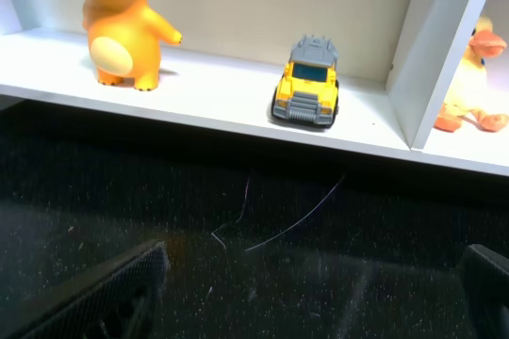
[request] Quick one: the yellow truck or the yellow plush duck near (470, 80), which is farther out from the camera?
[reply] the yellow plush duck
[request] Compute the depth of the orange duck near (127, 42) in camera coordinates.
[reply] 11.2 inches
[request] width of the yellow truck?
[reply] 2.0 inches
